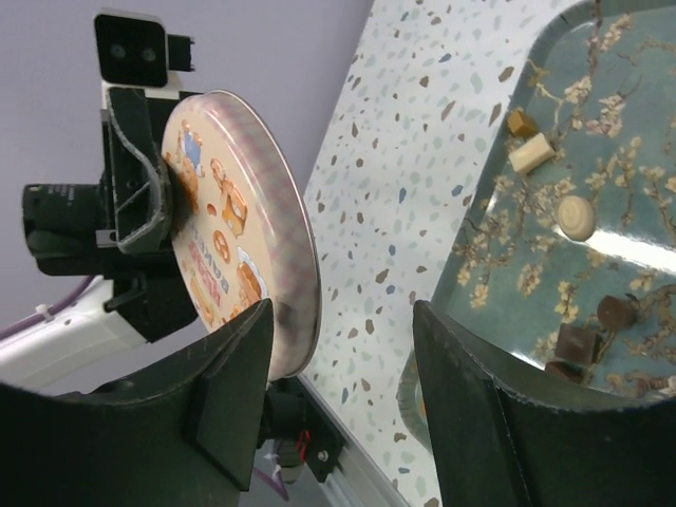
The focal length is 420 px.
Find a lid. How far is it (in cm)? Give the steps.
Pixel: (240, 237)
Endpoints: (206, 94), (277, 379)
Span in pixels = sqrt((277 - 206)^2 + (379 - 94)^2) = 294 px
Physical span ≈ 11.9 cm
Distance from the camera = focal length * physical span / span in pixels = 420 * 11.9 / 294 = 17.0 cm
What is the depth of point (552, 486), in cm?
5.7
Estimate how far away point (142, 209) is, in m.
0.232
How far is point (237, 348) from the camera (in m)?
0.100
